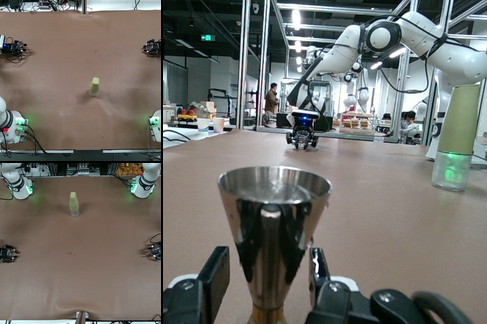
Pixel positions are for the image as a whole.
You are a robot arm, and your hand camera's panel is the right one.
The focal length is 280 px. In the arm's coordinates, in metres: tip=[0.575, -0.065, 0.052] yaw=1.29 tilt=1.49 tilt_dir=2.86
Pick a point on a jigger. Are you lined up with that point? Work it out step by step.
Jigger: at (274, 226)
Going straight down, the gripper lands at: (268, 271)
Offset right in the picture ≈ 0.002 m
Offset up in the picture ≈ -0.048 m, ignoring height (the point only appears above the landing spot because of the viewpoint)
Picture right, in the arm's axes = (cos(yaw), sin(yaw)) = (cos(1.29), sin(1.29)) = (0.277, 0.961)
Picture up, in the arm's axes = (-sin(yaw), cos(yaw)) = (-0.961, 0.277)
Move = offset right * picture right + offset up * picture up = 0.002 * (0.277, 0.961) + (-0.048) * (-0.961, 0.277) = (0.047, -0.011) m
Goal = tip + move = (0.575, -0.065) + (0.047, -0.011) = (0.622, -0.076) m
Distance to move = sqrt(0.047^2 + (-0.011)^2) = 0.048 m
Lined up (within 0.02 m)? 0.048 >= 0.02, so no
